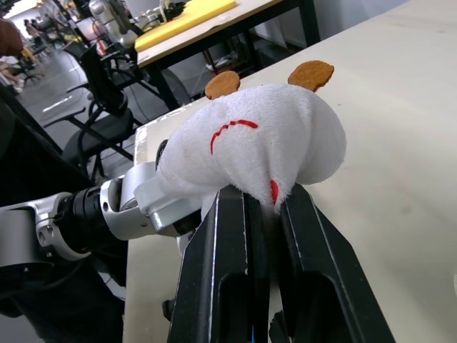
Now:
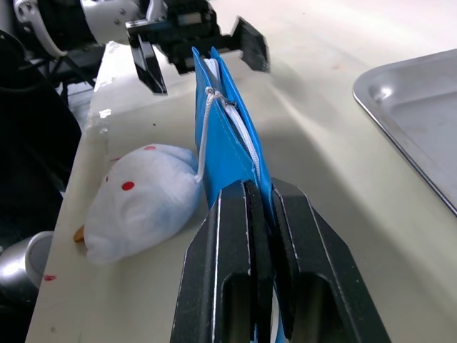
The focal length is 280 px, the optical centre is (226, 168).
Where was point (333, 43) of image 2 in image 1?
[389, 155]
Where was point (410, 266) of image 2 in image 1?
out of view
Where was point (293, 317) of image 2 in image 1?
on the gripper
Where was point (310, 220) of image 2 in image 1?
on the gripper
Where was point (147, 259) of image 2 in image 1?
out of view
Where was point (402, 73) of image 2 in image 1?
out of view
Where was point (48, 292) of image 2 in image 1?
out of view
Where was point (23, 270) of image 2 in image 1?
out of view
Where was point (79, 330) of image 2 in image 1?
out of view
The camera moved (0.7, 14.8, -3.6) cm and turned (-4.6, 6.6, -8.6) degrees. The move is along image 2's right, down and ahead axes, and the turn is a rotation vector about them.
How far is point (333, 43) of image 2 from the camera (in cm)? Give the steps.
Same point in image 1: (389, 155)
Lens distortion: small
Corrected for the turn = (389, 155) rotated by (4.6, -6.6, 8.6) degrees = (351, 155)
Shift in y = 155 − 43 = 112 px
Pixels from centre = 155 − 168 = -13 px
Depth = (focal length × move down − pixels from centre × move ahead) / shift = (280 × 14.8 − (-13) × (-3.6)) / 112 = (4144 − 46.8) / 112 = 4097.2 / 112 = 36.6 cm
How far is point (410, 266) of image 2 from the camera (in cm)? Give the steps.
Same point in image 1: out of view, so can't triangulate
Depth by eye ≈ 14.4 cm
